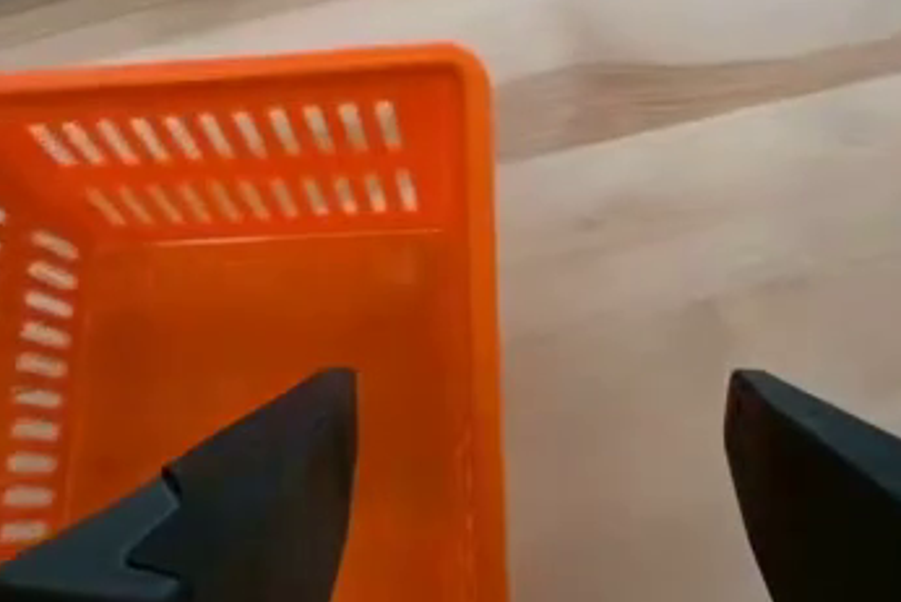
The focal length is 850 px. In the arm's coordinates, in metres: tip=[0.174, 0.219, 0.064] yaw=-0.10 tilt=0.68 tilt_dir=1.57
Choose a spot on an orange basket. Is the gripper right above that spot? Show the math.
Orange basket: at (175, 353)
Spot straight below the gripper: (555, 472)
Error right in the image: about -0.088 m
Error up in the image: about 0.027 m
Image right, in the arm's axes = (cos(yaw), sin(yaw)) = (cos(-0.10), sin(-0.10)) = (0.995, -0.100)
Image up, in the arm's axes = (-sin(yaw), cos(yaw)) = (0.100, 0.995)
Move = error right * image right + error up * image up = -0.088 * (0.995, -0.100) + 0.027 * (0.100, 0.995) = (-0.085, 0.036) m
New position = tip + move = (0.174, 0.219) + (-0.085, 0.036) = (0.089, 0.255) m
Length of the move = sqrt((-0.085)^2 + 0.036^2) = 0.092 m
Lined up (within 0.02 m)? 0.092 >= 0.02, so no
